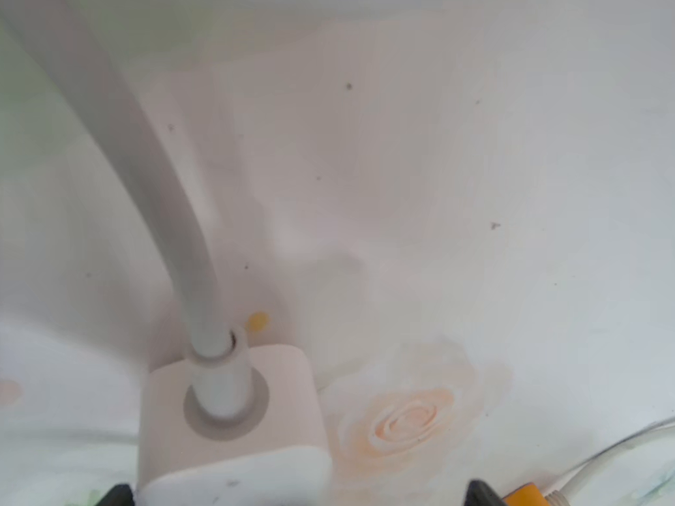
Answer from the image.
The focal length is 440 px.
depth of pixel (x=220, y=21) Around 7.0 centimetres.
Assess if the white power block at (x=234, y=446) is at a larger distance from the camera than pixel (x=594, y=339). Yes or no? No.
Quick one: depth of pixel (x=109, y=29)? Around 6.4 centimetres.
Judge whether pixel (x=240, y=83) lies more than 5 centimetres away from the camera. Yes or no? Yes.
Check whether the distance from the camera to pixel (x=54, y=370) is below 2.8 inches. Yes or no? No.
